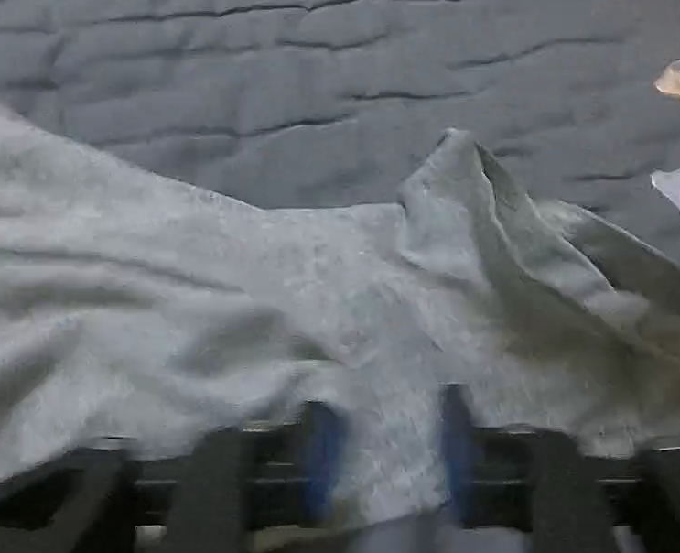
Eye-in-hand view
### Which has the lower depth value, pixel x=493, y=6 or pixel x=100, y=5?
pixel x=100, y=5

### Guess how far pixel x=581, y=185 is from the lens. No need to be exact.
approx. 36 centimetres

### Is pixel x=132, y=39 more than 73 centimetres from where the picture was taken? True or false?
false

